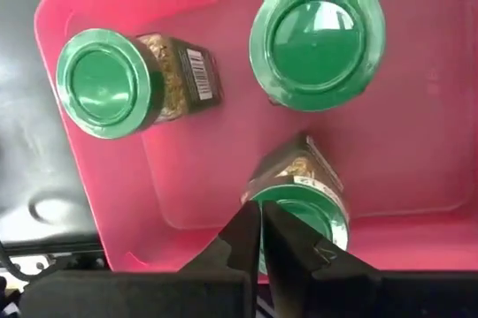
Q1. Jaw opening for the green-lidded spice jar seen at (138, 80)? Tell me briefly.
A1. Something like 37 millimetres.

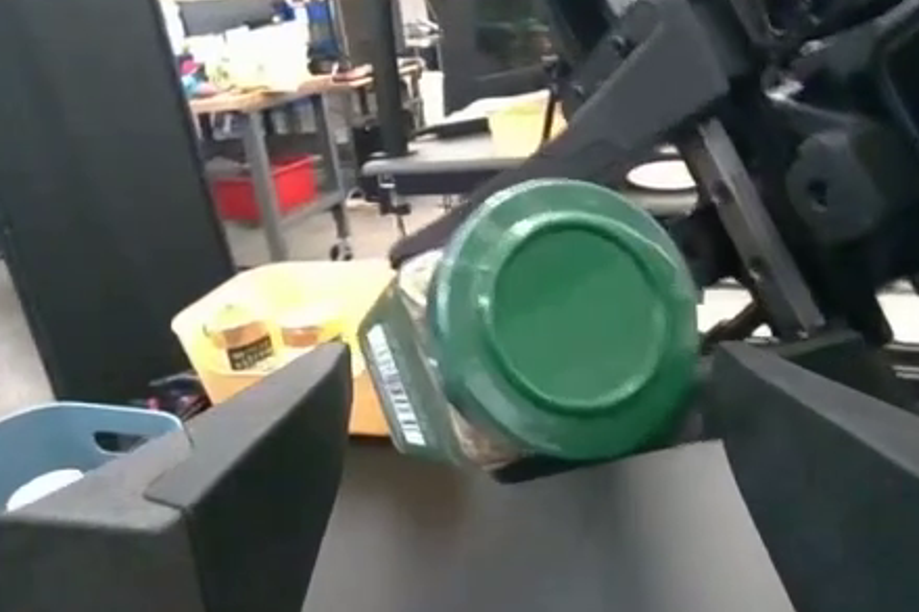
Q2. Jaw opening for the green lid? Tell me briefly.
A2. Something like 45 millimetres.

